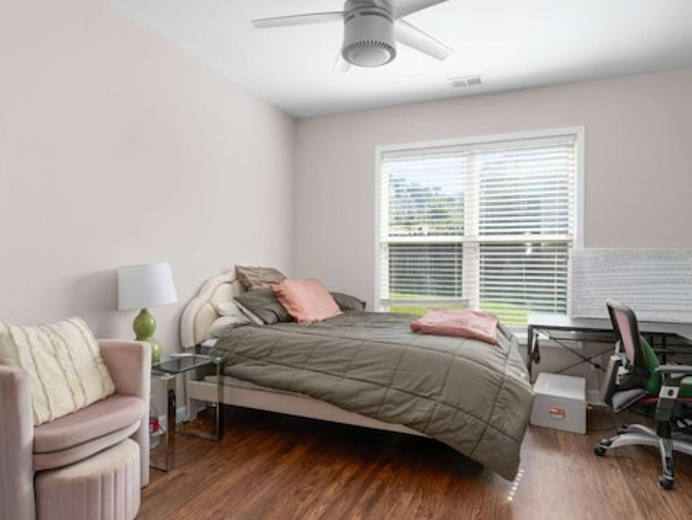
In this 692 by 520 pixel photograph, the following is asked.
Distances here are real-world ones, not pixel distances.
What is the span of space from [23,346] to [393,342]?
5.90 feet

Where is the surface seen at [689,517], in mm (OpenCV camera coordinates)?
(1570, 1175, 1797)

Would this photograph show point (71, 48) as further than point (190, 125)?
No

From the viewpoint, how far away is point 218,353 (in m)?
2.91

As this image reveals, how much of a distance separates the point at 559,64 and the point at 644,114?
85 cm

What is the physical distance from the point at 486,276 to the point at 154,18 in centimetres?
329

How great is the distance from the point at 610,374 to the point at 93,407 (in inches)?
108

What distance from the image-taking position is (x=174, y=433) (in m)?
2.66

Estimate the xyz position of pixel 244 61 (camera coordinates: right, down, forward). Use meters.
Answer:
(-0.78, -1.53, 3.31)

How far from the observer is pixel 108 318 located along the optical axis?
2577mm

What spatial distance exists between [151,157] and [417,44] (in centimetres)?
188

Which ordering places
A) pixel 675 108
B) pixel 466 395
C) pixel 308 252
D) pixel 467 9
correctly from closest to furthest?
pixel 466 395
pixel 467 9
pixel 675 108
pixel 308 252

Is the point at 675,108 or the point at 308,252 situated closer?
the point at 675,108

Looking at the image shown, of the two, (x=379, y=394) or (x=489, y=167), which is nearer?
(x=379, y=394)

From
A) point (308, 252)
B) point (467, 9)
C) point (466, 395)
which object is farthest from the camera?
point (308, 252)

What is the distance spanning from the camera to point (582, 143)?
3482 millimetres

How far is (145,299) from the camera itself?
96.3 inches

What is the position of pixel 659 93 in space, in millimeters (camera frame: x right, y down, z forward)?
(2518, -1331, 3251)

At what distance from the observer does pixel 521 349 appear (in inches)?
143

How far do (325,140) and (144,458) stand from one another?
3.37 m

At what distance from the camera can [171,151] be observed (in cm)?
306

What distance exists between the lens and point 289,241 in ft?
14.8

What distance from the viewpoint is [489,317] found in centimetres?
311
